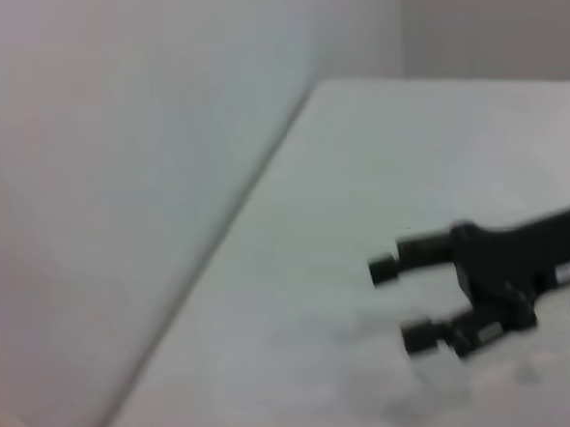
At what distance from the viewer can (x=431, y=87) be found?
74.6cm

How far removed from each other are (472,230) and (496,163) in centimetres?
26.8

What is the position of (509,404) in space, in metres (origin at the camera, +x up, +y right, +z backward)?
(-0.130, 0.153, -0.406)

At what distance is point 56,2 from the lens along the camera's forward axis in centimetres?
37.0

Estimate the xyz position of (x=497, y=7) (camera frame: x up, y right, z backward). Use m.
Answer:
(0.361, 0.370, -1.044)

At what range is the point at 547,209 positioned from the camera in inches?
21.56

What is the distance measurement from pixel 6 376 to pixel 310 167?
0.380 meters

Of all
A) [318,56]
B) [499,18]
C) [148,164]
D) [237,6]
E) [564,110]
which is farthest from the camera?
[499,18]

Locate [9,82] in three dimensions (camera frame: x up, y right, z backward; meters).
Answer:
(0.076, -0.160, -0.344)

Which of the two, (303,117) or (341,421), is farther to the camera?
(303,117)

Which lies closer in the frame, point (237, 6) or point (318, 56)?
point (237, 6)

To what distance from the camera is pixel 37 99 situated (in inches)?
14.32

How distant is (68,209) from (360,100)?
0.446 metres

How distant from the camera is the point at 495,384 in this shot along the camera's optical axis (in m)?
0.418

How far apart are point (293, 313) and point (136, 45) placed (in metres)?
0.246

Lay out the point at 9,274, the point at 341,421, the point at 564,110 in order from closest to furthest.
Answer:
the point at 9,274, the point at 341,421, the point at 564,110

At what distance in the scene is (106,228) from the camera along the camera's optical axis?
43.5cm

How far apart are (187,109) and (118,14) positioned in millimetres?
113

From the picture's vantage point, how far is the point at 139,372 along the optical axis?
0.491 m

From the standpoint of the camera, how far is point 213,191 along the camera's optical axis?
573 millimetres

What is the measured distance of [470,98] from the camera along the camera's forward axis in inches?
28.07

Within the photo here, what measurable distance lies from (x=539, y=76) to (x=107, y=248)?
92.5cm

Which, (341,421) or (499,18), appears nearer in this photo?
(341,421)
